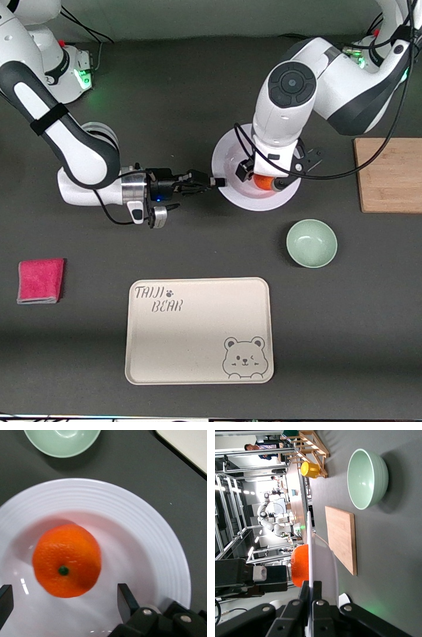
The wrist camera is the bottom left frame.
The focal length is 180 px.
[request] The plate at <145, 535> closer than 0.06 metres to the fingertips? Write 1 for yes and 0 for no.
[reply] 0
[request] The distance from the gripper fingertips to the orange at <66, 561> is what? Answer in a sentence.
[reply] The gap between the jaw tips and the orange at <66, 561> is about 3.2 centimetres.
